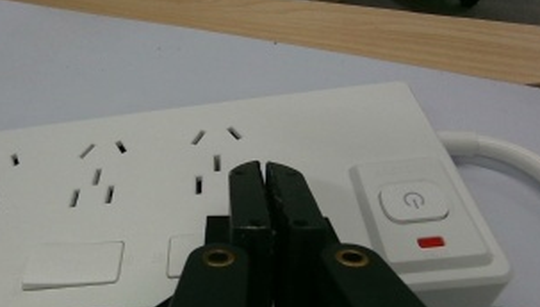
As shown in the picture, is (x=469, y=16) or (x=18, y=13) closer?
(x=18, y=13)

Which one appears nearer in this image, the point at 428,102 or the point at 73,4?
the point at 428,102

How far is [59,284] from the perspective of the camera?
10.5 cm

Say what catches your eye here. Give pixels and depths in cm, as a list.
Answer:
- strip [147,199]: 12.6 cm
- power button [412,202]: 11.6 cm

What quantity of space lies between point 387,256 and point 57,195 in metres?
0.11

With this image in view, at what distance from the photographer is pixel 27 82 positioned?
0.23 meters

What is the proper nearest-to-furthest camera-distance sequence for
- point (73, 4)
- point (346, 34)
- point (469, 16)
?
point (346, 34) → point (73, 4) → point (469, 16)

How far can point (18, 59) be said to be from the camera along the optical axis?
248 millimetres

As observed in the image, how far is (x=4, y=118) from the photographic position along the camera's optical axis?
0.665 feet

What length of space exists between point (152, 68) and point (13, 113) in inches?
3.25

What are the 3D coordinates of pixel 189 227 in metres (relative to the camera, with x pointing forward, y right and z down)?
(0.117, -0.025, 0.023)

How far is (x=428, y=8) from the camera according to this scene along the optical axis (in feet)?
4.98

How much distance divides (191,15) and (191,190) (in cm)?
23.0

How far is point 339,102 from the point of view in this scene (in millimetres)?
154

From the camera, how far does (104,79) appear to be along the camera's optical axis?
222 mm

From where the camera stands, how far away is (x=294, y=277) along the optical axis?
0.245 feet

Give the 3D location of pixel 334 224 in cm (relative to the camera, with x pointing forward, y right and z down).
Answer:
(11.5, 1.8, 2.1)
